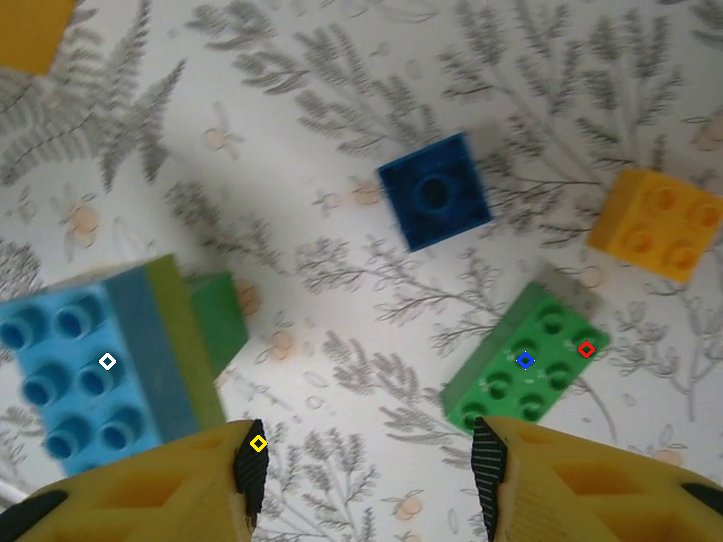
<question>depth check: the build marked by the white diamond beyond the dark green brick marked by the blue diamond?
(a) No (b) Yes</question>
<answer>(a)</answer>
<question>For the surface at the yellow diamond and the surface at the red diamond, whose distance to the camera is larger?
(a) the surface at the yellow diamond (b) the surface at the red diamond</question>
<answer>(b)</answer>
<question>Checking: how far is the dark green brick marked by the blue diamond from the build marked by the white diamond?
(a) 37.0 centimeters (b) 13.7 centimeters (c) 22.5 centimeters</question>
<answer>(b)</answer>
